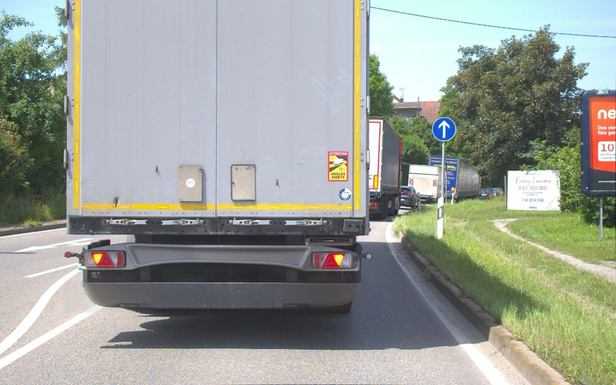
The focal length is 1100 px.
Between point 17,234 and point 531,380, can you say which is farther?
point 17,234

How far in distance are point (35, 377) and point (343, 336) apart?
309 cm

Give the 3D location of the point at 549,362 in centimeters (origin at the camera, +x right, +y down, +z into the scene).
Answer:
(179, 127, 807)

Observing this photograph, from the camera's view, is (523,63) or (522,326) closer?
(522,326)

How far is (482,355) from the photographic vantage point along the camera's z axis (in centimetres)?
933

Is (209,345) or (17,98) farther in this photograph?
(17,98)

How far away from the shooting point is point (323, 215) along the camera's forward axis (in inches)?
361

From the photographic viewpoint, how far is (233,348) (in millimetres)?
9506

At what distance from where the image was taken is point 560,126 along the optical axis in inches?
2037

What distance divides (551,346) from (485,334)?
73.2 inches

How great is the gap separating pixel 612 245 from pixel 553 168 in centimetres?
2121

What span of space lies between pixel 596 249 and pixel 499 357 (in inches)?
742

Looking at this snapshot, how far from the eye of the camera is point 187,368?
8.74 meters

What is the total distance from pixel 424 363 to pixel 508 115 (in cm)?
4477

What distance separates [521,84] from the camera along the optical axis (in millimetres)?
52341

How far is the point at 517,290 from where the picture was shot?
12419 millimetres

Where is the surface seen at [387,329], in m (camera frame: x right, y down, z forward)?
(0.82, 1.39, 10.95)

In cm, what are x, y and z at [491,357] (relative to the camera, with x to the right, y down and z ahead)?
(155, 140, 919)

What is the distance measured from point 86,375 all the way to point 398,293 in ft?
21.6

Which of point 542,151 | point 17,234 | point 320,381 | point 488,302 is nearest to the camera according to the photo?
point 320,381

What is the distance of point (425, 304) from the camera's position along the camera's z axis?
13.1 meters

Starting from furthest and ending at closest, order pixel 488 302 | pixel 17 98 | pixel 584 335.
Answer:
pixel 17 98, pixel 488 302, pixel 584 335

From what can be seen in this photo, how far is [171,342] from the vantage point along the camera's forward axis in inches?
386
